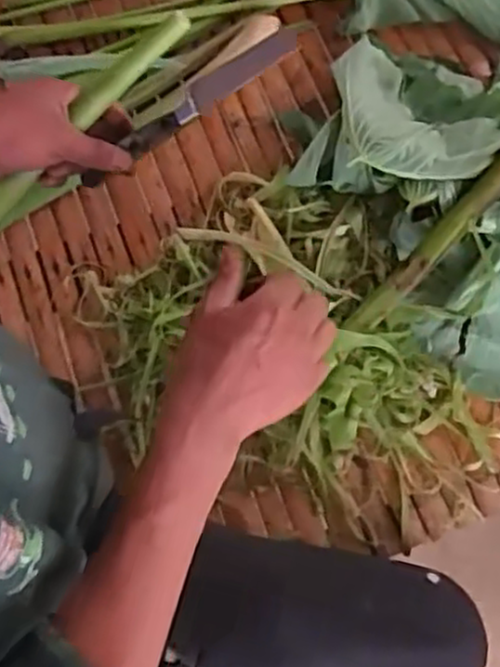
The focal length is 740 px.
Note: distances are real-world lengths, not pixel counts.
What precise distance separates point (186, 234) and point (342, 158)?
18.9 centimetres

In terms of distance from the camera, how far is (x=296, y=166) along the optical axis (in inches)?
31.45

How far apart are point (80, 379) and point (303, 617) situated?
0.320 metres

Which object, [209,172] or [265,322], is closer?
[265,322]

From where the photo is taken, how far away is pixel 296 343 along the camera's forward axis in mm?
519

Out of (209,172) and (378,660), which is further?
(209,172)

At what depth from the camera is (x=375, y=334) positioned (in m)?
0.740

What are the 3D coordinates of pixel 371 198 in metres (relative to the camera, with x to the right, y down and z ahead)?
(0.134, -0.150, 0.804)

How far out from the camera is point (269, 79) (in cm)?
86.3

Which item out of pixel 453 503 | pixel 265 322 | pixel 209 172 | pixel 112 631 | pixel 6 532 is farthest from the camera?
pixel 209 172

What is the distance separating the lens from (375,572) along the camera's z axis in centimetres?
67.5

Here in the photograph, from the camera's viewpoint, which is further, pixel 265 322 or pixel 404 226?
pixel 404 226

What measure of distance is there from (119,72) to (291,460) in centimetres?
39.6

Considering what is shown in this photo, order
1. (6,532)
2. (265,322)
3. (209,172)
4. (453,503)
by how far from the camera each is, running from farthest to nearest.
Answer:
(209,172) > (453,503) > (265,322) > (6,532)

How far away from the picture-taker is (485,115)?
780 millimetres

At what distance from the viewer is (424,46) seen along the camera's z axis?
2.860 feet

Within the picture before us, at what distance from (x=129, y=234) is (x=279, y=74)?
26.6cm

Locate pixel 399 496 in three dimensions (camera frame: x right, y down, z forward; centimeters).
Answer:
(14.7, 15.9, 74.1)

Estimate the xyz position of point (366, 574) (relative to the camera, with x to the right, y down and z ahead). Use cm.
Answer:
(10.3, 21.1, 66.7)

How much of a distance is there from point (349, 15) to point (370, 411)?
48.8cm

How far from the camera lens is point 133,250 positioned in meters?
0.809

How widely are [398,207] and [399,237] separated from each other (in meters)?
0.049

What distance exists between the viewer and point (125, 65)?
0.589 m
